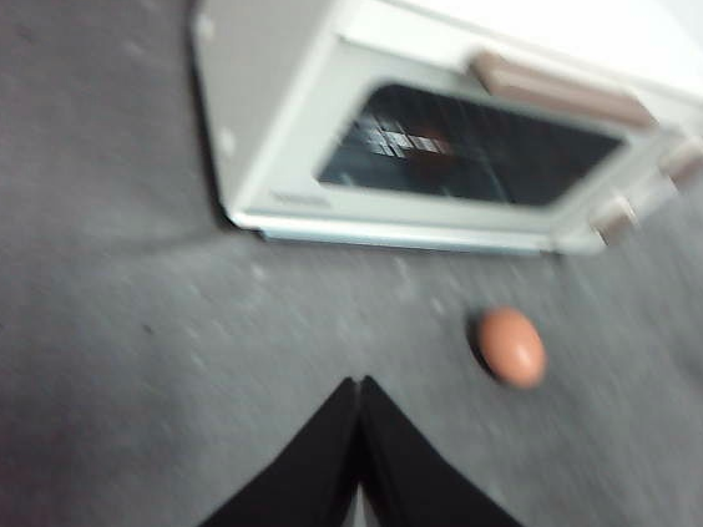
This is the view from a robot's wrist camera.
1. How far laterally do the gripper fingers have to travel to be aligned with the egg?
Right 110 mm
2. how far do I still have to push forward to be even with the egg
261 mm
